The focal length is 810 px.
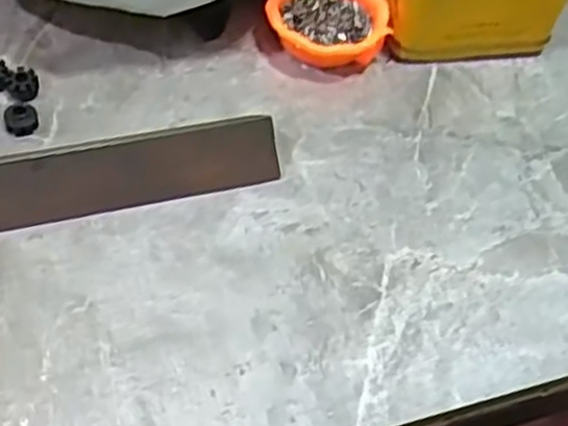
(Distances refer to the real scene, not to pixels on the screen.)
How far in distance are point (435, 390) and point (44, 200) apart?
0.727 feet

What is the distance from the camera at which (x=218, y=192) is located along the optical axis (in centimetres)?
45.5

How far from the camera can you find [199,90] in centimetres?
50.8

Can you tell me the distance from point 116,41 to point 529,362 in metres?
0.32

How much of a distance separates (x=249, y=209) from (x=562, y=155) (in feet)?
0.67

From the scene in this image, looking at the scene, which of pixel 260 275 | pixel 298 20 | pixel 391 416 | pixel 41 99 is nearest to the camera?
pixel 391 416

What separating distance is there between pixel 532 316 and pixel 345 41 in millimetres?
218

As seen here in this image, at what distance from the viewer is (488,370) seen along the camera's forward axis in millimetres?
416

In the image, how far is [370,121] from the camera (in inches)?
20.29

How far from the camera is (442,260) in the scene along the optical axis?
1.494 ft

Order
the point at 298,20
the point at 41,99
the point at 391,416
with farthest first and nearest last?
the point at 298,20, the point at 41,99, the point at 391,416

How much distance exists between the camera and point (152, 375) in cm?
38.6

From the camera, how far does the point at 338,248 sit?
1.476 feet

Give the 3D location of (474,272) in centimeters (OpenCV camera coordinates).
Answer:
(10.4, 3.3, 45.4)

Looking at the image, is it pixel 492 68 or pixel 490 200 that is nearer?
pixel 490 200

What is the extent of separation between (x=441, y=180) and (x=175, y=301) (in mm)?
181

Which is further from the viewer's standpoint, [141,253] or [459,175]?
[459,175]

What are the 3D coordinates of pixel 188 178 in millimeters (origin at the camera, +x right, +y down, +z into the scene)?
(-54, -19, 455)

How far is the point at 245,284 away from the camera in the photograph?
427mm

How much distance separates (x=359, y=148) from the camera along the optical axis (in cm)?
49.9

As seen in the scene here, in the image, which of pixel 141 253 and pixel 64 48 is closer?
pixel 141 253

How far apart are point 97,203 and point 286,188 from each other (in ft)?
0.36

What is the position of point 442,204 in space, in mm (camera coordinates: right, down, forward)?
(92, -5, 481)
